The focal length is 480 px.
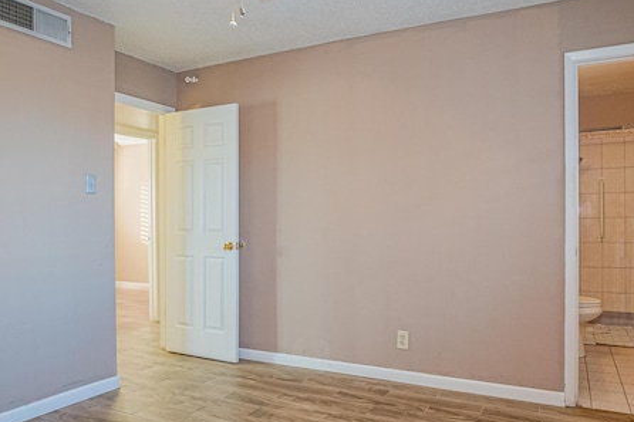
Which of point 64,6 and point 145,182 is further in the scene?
point 145,182

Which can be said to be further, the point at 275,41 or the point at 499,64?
the point at 275,41

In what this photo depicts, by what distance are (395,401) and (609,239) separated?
11.8ft

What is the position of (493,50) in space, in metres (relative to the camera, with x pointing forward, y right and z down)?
(3.02, 1.14, -1.03)

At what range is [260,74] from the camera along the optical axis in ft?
12.8

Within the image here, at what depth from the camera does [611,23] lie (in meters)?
2.71

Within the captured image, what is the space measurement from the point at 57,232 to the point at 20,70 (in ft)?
3.14

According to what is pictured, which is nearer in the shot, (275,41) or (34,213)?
(34,213)

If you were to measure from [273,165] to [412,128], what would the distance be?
1.17 meters

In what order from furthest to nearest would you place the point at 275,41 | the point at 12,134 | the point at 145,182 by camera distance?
the point at 145,182 → the point at 275,41 → the point at 12,134

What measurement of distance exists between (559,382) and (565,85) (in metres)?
1.80

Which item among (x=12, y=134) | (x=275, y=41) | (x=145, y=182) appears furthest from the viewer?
(x=145, y=182)

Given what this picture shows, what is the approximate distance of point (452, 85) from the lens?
10.3 feet

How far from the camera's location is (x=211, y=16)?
10.4 ft

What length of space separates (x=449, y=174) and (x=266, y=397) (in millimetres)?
1879

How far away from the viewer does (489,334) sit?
3.00m

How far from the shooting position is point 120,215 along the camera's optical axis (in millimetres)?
7934

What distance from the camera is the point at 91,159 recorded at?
324 centimetres

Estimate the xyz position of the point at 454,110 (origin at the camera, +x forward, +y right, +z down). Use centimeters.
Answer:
(314, 91, -67)

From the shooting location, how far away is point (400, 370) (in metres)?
3.29

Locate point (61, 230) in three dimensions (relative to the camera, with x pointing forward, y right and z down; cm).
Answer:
(303, -157, 12)

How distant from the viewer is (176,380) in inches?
134

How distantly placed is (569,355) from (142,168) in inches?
269
